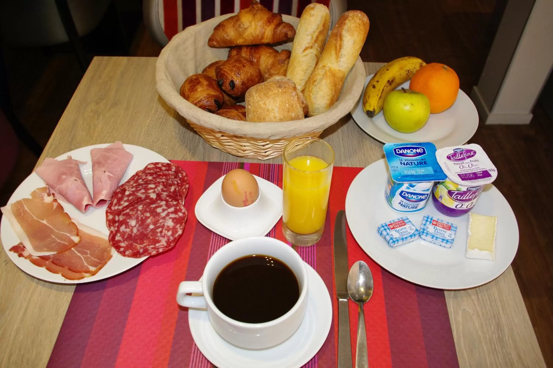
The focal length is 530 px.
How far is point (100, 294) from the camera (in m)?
0.602
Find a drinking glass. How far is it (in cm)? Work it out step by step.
Position in the image: (306, 188)
Edge pixels: (302, 245), (309, 137)
Apparent span = sqrt((309 - 302)**2 + (245 - 137)**2) = 108 px
Actual span ~ 12.6 cm
Depth = focal length * actual span / apparent span = 530 * 12.6 / 108 = 61.8 cm
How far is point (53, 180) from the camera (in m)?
0.677
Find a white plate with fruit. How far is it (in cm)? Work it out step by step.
Position in the image: (413, 116)
Edge pixels: (362, 95), (475, 130)
Apparent span = sqrt((475 - 362)**2 + (130 - 95)**2) = 118 px
Actual span ~ 17.8 cm
Depth = focal length * actual span / apparent span = 530 * 17.8 / 118 = 79.9 cm
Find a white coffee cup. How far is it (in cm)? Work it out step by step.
Position in the image: (243, 328)
Edge pixels: (178, 288), (306, 299)
Apparent span = sqrt((306 - 178)**2 + (299 - 288)**2) = 128 px
Actual span ~ 12.3 cm
Depth = focal length * actual span / apparent span = 530 * 12.3 / 128 = 50.9 cm
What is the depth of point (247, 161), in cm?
75.9
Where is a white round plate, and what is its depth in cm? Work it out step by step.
Position in the image: (423, 252)
Edge pixels: (345, 211), (511, 260)
Apparent span = sqrt((511 - 345)**2 + (260 - 211)**2) = 173 px
Actual span ~ 20.3 cm
Depth = focal length * actual span / apparent span = 530 * 20.3 / 173 = 62.2 cm
